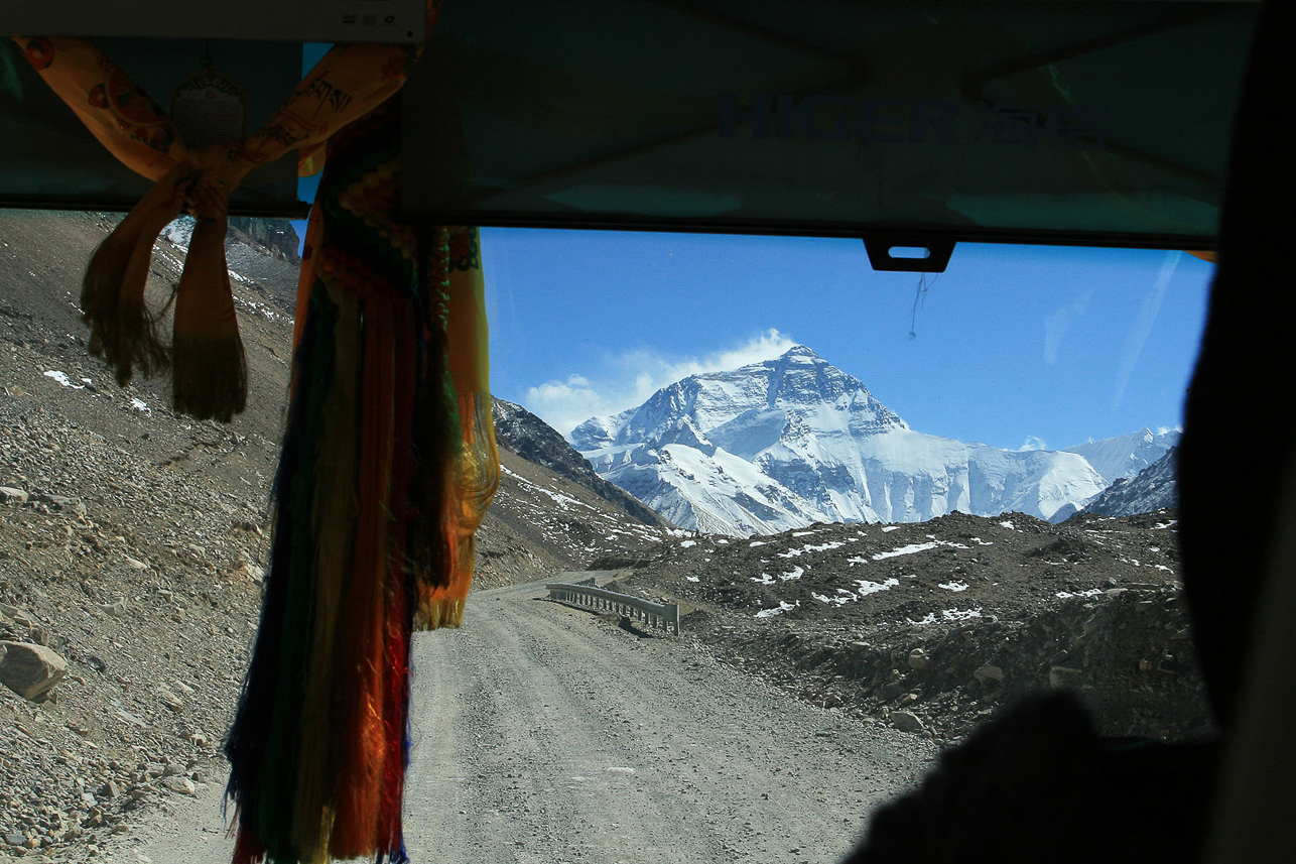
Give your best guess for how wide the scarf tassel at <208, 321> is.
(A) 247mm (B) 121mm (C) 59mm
C
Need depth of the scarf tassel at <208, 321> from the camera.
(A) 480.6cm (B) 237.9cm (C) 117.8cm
C
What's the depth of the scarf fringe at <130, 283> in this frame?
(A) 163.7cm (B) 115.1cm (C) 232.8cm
B
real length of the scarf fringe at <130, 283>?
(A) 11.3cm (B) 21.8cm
B
